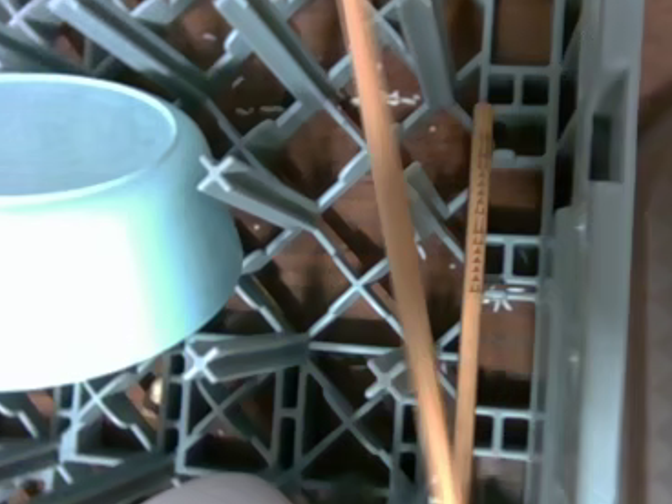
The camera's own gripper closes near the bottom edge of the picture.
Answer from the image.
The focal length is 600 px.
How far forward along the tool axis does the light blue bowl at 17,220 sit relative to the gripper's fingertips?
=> 0.066 m
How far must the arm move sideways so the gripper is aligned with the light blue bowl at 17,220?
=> left 0.098 m
